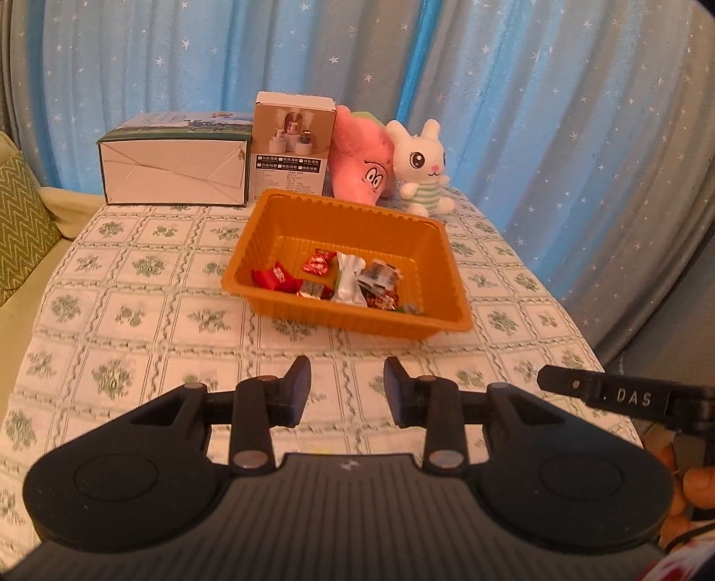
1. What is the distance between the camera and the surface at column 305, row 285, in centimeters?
39.4 cm
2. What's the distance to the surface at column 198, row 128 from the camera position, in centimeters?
48.5 cm
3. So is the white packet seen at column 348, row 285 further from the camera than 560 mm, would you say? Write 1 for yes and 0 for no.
0
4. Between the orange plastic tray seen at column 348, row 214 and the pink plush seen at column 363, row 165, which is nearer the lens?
The orange plastic tray
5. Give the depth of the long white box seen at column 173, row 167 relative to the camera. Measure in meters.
0.476 m
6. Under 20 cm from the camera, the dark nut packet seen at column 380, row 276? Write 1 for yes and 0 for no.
0
